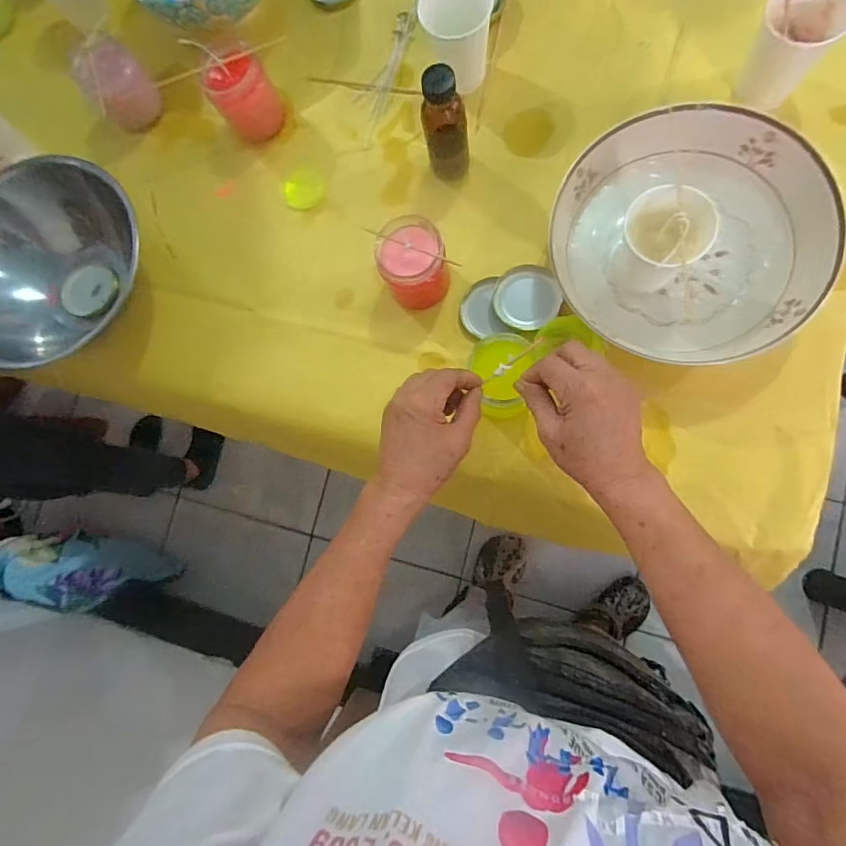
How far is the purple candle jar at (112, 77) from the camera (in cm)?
53.4
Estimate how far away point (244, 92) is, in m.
0.494
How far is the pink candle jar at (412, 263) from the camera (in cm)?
49.3
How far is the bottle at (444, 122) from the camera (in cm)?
47.2
